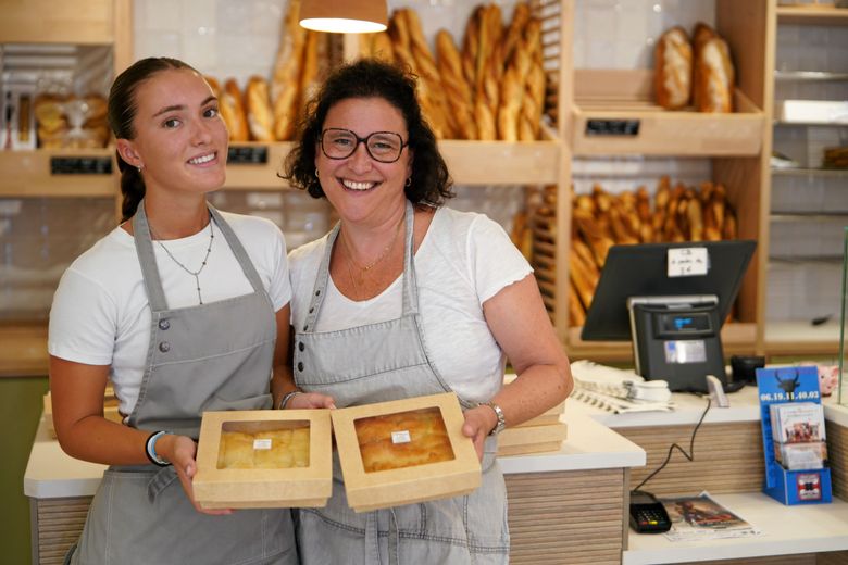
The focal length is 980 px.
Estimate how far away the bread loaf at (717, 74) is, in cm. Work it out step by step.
Opposite edges: (716, 35), (714, 113)
Actual size: about 30.1 cm
Size in pixels = sqrt((716 - 714)^2 + (113 - 35)^2) = 78 px
Distance = focal length * actual size / size in pixels = 980 * 30.1 / 78 = 378.2 cm
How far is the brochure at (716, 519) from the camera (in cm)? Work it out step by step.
Opposite edges: (665, 535), (758, 530)
Actual size: about 20.9 cm
Size in pixels = sqrt((758 - 665)^2 + (535 - 530)^2) = 93 px
Distance = focal length * actual size / size in pixels = 980 * 20.9 / 93 = 220.2 cm
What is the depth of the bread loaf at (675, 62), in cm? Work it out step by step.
Opposite edges: (673, 26), (672, 110)
Actual size: about 33.0 cm
Size in pixels = sqrt((673 - 672)^2 + (110 - 26)^2) = 84 px
Distance = focal length * actual size / size in pixels = 980 * 33.0 / 84 = 385.0 cm
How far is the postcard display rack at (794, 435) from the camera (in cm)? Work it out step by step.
Opposite edges: (789, 365), (798, 505)
Actual size: about 33.1 cm
Size in pixels = sqrt((798 - 789)^2 + (505 - 365)^2) = 140 px
Distance = focal length * actual size / size in pixels = 980 * 33.1 / 140 = 231.7 cm
